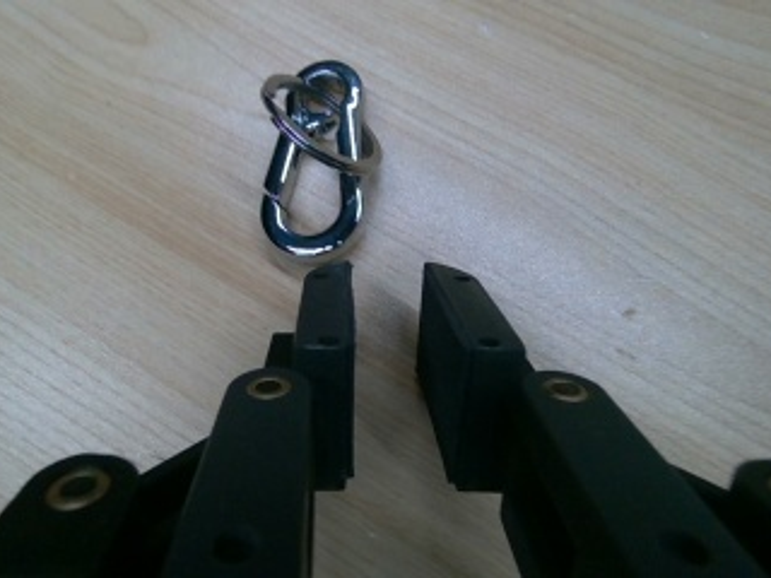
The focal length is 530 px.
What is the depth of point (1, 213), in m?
0.122
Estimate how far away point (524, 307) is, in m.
0.113
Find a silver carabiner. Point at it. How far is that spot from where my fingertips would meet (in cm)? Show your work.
Where the fingertips would meet: at (385, 319), depth ~ 11.2 cm
Silver carabiner: at (304, 124), depth ~ 12.1 cm
Ahead = object depth - fingertip depth = 12.1 - 11.2 = 0.9 cm
Right of the fingertips ~ -1.8 cm
Down from the fingertips ~ -4.5 cm
Straight-line distance = sqrt(ahead**2 + right**2 + down**2) = sqrt(0.9**2 + (-1.8)**2 + (-4.5)**2) = 4.9 cm
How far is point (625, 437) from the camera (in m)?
0.060
